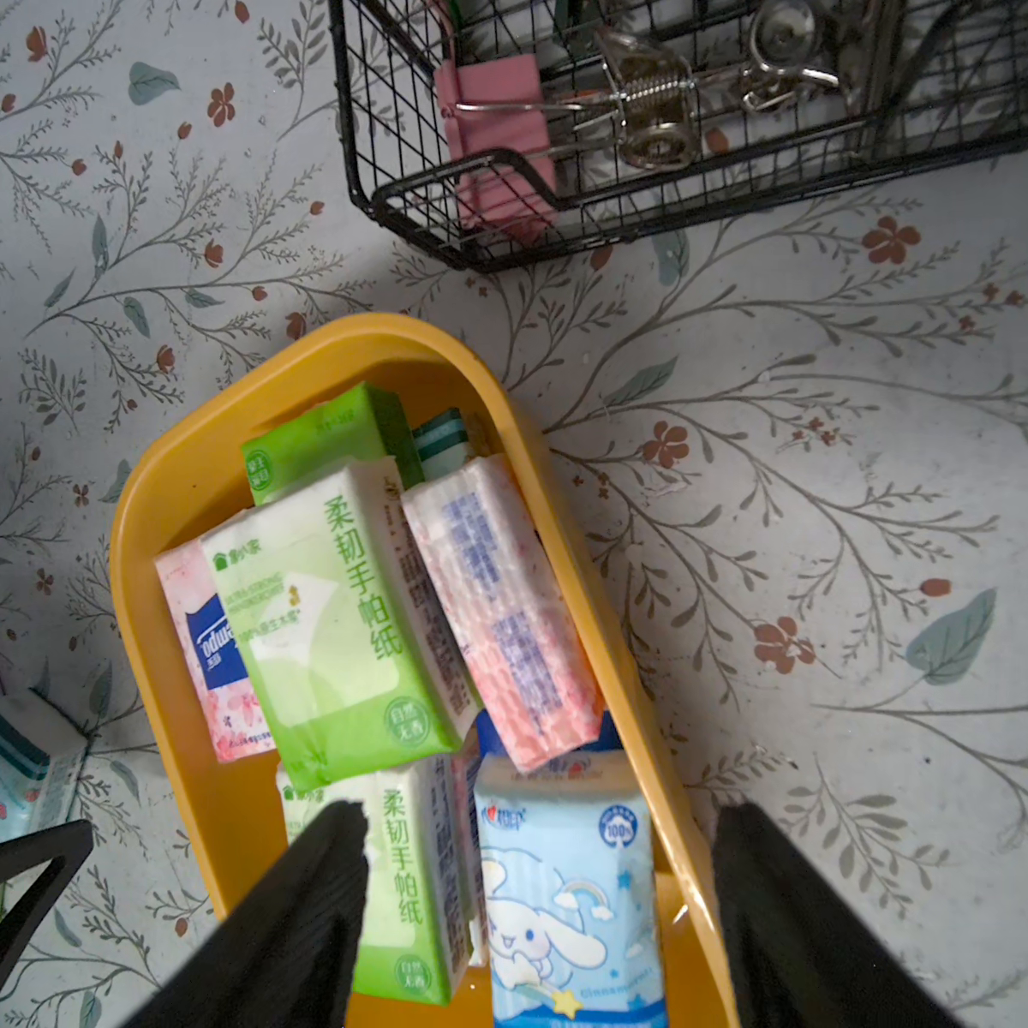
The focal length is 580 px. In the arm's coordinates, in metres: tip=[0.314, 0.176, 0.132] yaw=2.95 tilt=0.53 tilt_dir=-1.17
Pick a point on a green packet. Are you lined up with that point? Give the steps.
Green packet: at (352, 426)
Going straight down, the gripper lands at: (622, 703)
Error right in the image ~ -0.090 m
Error up in the image ~ 0.071 m
Image right, in the arm's axes = (cos(yaw), sin(yaw)) = (cos(2.95), sin(2.95)) = (-0.982, 0.190)
Image up, in the arm's axes = (-sin(yaw), cos(yaw)) = (-0.190, -0.982)
Move = error right * image right + error up * image up = -0.090 * (-0.982, 0.190) + 0.071 * (-0.190, -0.982) = (0.075, -0.087) m
Goal = tip + move = (0.314, 0.176) + (0.075, -0.087) = (0.389, 0.089) m
Length of the move = sqrt(0.075**2 + (-0.087)**2) = 0.115 m
Lined up (within 0.02 m)? 0.115 >= 0.02, so no
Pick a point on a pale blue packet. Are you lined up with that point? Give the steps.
Pale blue packet: at (564, 819)
Going straight down, the gripper lands at: (622, 703)
Error right in the image ~ -0.017 m
Error up in the image ~ -0.036 m
Image right, in the arm's axes = (cos(yaw), sin(yaw)) = (cos(2.95), sin(2.95)) = (-0.982, 0.190)
Image up, in the arm's axes = (-sin(yaw), cos(yaw)) = (-0.190, -0.982)
Move = error right * image right + error up * image up = -0.017 * (-0.982, 0.190) + (-0.036) * (-0.190, -0.982) = (0.024, 0.032) m
Goal = tip + move = (0.314, 0.176) + (0.024, 0.032) = (0.338, 0.208) m
Length of the move = sqrt(0.024**2 + 0.032**2) = 0.040 m
Lined up (within 0.02 m)? 0.040 >= 0.02, so no
